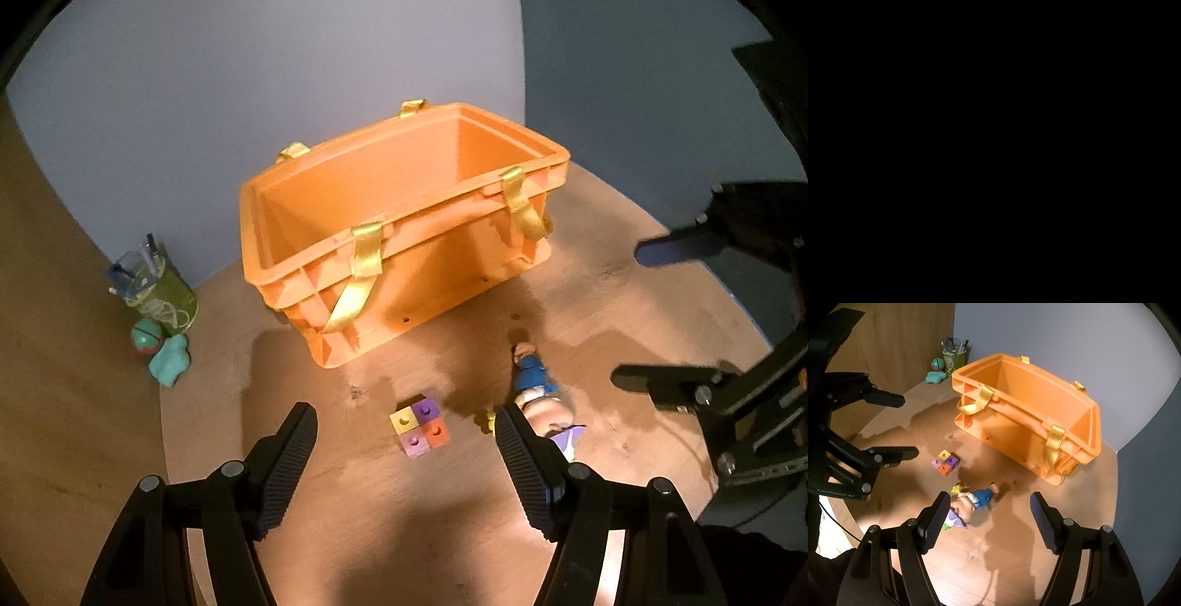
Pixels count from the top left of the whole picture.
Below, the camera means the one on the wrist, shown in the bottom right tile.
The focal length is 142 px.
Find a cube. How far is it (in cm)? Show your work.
Location: (949, 461)
Edge pixels: (937, 471), (953, 454)
Size in pixels = √((953 - 937)² + (471 - 454)²) = 23 px
Physical size ≈ 4.9 cm
Distance = focal length × physical size / size in pixels = 142 × 4.9 / 23 = 30.3 cm
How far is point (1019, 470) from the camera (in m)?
0.310
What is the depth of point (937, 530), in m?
0.083
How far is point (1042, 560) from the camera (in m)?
0.212
